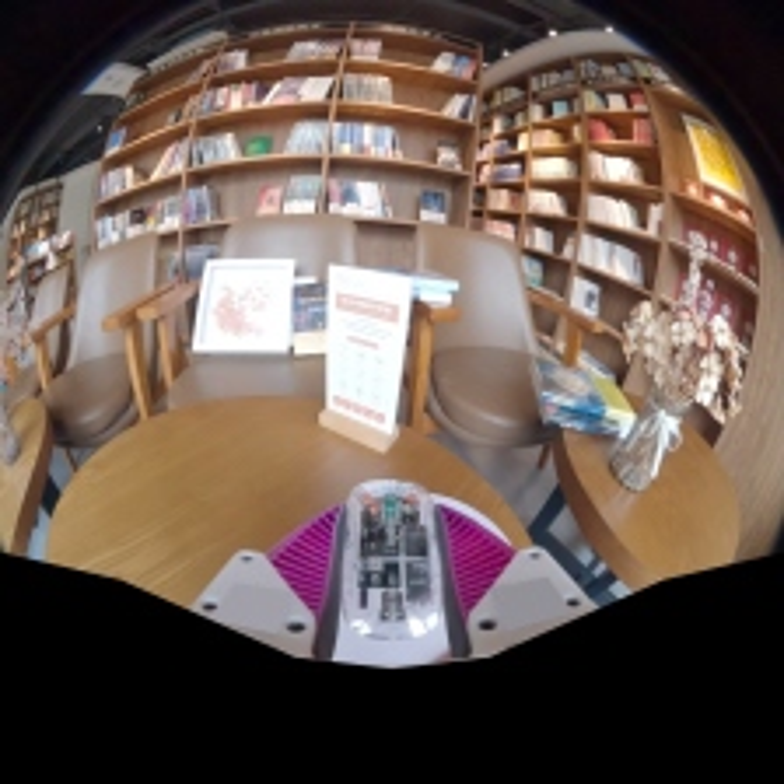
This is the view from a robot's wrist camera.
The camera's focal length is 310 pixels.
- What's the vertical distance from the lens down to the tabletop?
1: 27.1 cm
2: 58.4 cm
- 1
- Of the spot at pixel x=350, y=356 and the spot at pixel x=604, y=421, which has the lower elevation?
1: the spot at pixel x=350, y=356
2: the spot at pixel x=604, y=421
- 2
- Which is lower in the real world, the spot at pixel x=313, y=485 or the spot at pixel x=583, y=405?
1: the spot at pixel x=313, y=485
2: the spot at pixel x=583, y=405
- 1
